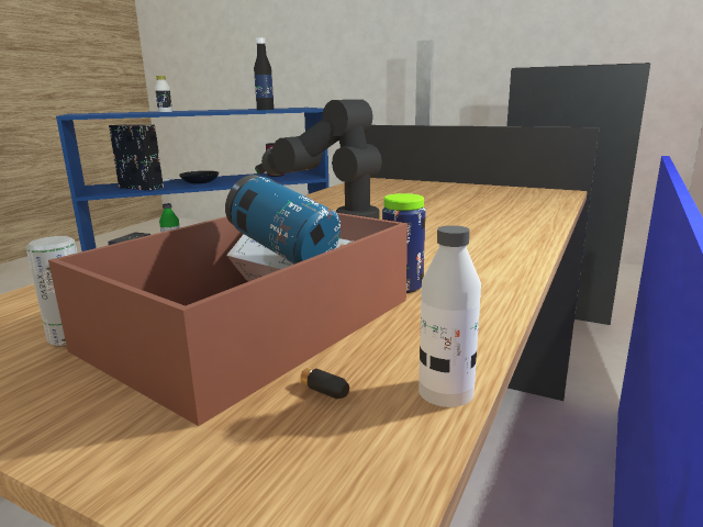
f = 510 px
Please tell me the depth of the jar seen at (281, 219) as seen from the camera. Roughly is fine.
64 cm.

How much distance separates the camera from the bottle seen at (449, 322)? Roughly is fine.
48 cm.

What's the distance to the plug seen at (325, 382) from the camera position? Roughly is fine.
53 cm.

Kindly provide the distance between the point at (361, 300) and the point at (516, 346). Roughly is fine.
20 cm.

Is the point at (447, 359) farther from the camera than the point at (516, 346)? Reply YES or NO.
NO.

